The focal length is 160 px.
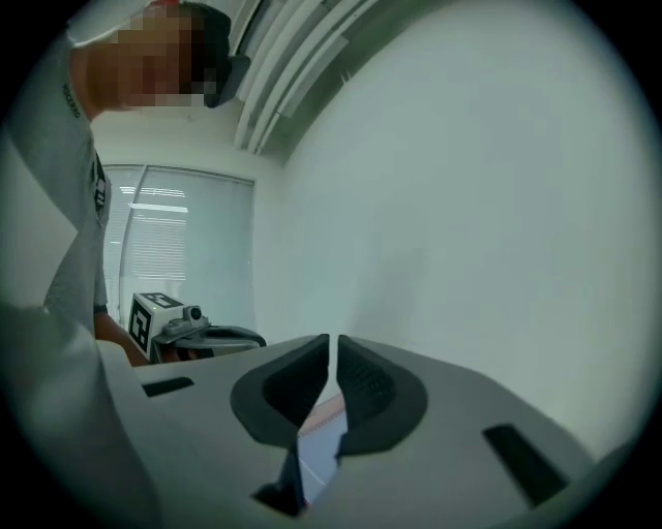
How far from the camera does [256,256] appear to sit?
1.267 meters

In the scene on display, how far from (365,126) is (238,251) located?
4.107 feet

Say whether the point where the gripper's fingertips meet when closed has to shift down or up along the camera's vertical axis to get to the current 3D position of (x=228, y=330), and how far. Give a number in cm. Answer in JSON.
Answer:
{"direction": "down", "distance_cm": 4.2}

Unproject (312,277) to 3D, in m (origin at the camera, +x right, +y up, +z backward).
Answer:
(-0.104, -0.087, -0.883)

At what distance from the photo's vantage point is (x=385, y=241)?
523 millimetres

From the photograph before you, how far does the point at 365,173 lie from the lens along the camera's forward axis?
596 mm

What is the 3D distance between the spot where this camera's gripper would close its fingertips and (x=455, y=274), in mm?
414

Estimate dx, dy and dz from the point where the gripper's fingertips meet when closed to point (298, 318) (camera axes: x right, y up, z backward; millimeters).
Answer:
(-214, -329, -902)

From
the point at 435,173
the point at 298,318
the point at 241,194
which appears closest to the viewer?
the point at 435,173

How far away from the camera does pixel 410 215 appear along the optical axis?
1.484ft

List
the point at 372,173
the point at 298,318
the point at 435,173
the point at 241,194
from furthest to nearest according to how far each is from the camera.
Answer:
the point at 241,194 > the point at 298,318 > the point at 372,173 > the point at 435,173

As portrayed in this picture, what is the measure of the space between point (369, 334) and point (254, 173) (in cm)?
166.9

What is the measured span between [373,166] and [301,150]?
945mm

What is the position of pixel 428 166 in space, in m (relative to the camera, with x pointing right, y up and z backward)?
(0.302, 0.296, -0.394)

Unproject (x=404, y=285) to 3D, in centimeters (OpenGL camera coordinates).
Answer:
(23.1, -7.4, -46.2)

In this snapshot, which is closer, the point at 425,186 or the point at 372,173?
the point at 425,186

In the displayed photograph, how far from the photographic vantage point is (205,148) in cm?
105.5

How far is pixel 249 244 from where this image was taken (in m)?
1.267

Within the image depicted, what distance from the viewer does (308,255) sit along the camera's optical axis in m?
0.941

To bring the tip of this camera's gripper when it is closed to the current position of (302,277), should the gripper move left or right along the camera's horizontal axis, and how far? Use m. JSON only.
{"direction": "left", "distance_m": 0.176}

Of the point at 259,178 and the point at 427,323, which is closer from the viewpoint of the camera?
the point at 427,323

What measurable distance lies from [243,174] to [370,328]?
1642 mm

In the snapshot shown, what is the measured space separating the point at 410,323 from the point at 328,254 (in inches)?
19.37

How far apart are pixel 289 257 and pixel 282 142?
1469mm

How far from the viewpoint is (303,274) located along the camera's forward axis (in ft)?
3.224

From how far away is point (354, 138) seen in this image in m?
0.647
